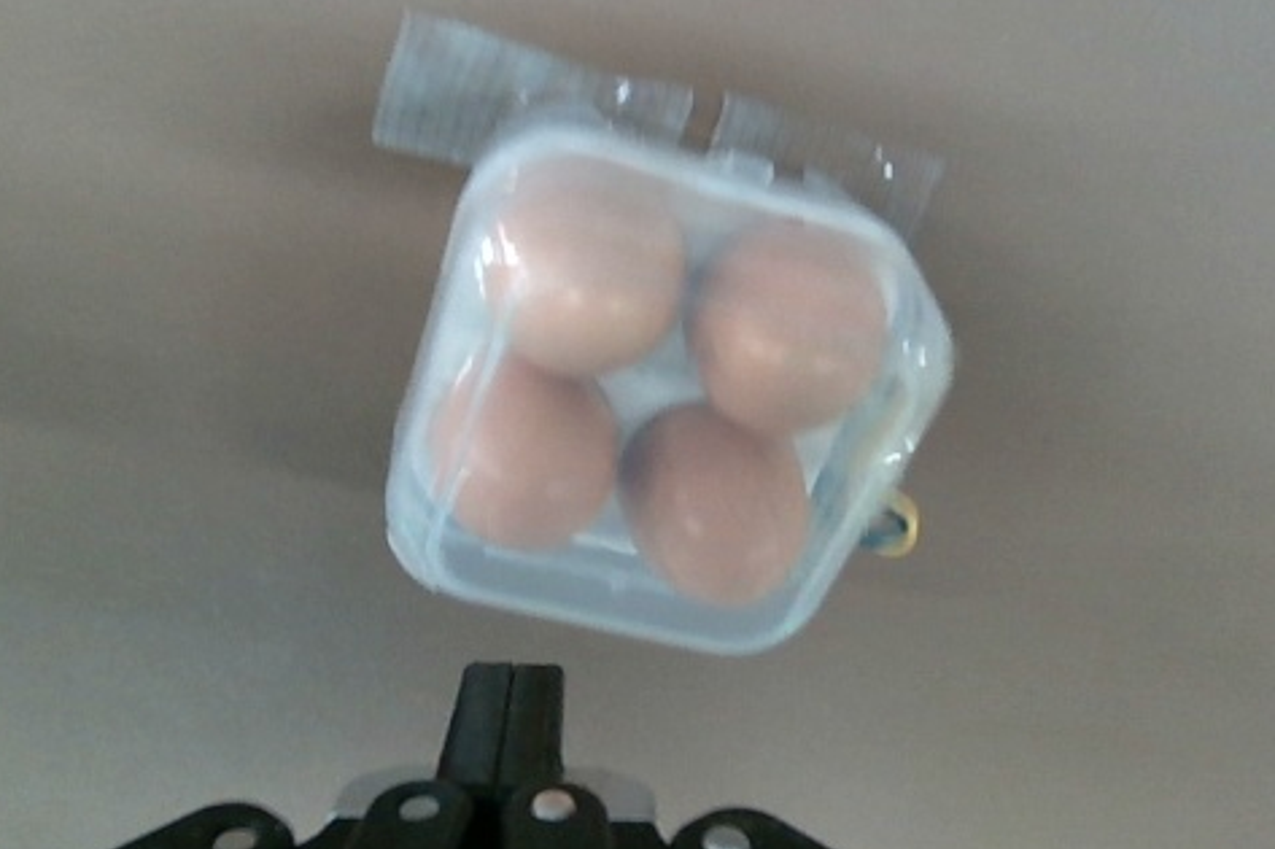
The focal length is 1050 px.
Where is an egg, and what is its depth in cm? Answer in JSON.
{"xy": [715, 497], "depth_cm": 22.9}
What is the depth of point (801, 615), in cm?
29.5
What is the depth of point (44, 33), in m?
0.22
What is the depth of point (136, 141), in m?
0.23
